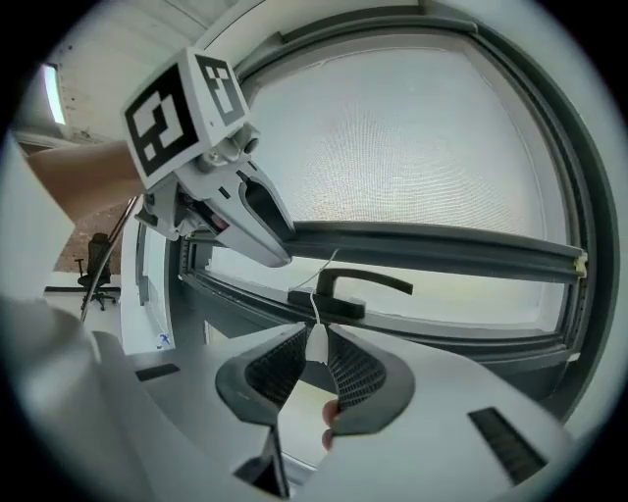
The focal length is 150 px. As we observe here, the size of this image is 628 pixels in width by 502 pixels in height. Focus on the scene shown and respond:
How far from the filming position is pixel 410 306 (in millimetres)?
175

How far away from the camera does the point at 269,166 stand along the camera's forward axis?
310 millimetres

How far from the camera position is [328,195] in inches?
9.59

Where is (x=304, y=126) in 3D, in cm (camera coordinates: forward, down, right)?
(27.9, -28.6, -2.9)

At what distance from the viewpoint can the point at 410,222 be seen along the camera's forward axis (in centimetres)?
18.9

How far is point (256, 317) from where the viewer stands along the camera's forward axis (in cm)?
19.6

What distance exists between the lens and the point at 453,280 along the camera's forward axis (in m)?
0.158

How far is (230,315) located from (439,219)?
1.246 ft

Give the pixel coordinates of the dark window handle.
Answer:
[369,277]

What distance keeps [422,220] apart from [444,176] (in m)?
0.081

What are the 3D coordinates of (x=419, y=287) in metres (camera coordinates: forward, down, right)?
(0.175, 0.049, 0.139)

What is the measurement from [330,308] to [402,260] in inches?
4.33

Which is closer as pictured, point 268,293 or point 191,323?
point 268,293

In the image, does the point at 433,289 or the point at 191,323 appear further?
the point at 191,323

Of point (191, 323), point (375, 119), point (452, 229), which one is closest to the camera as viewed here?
point (452, 229)

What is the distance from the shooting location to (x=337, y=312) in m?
0.185

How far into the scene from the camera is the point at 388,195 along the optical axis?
20.4cm
